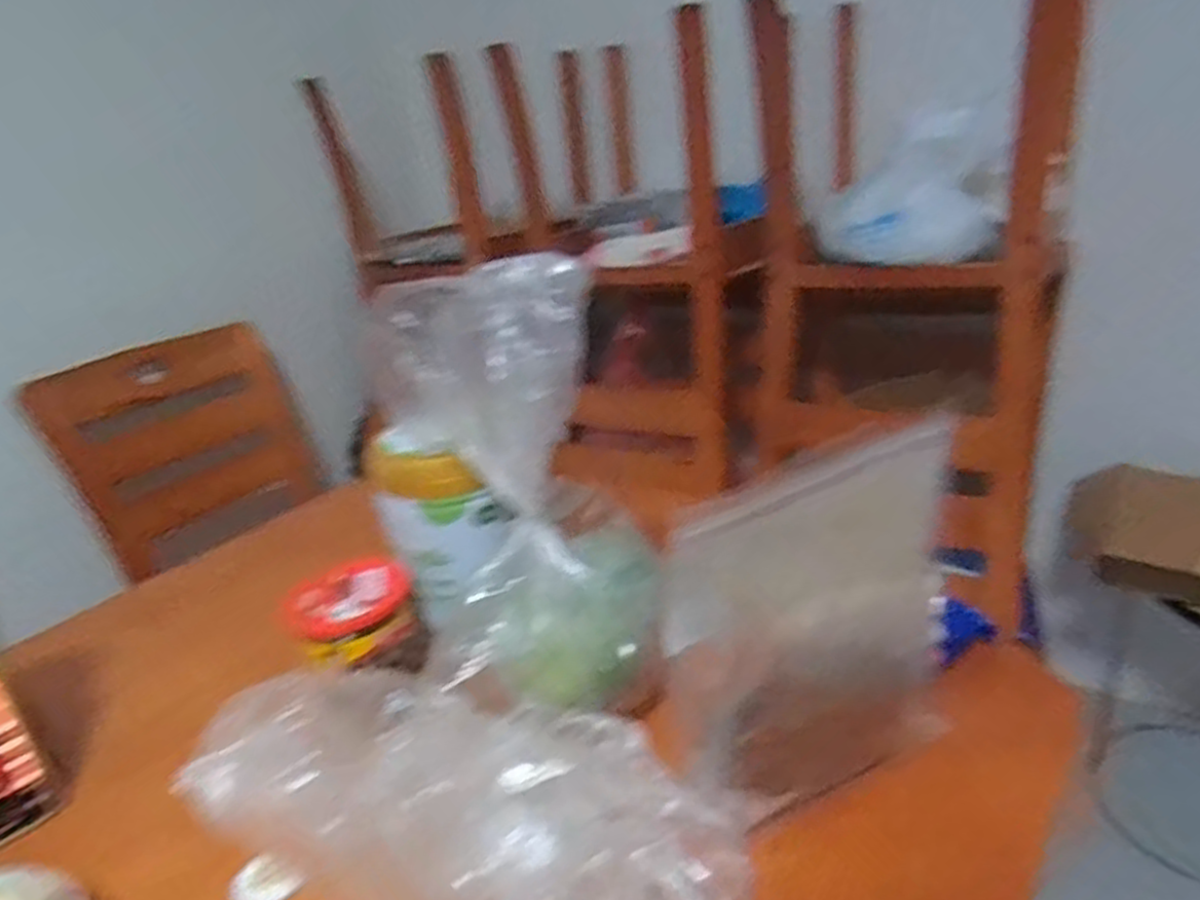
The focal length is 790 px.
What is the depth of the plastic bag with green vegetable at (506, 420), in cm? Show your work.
Endpoints: (491, 261), (579, 710)
True size ≈ 30.1 cm
Apparent size = √((579 − 491)² + (710 − 261)²) = 458 px
Depth = focal length × true size ÷ apparent size = 790 × 30.1 ÷ 458 = 51.9 cm
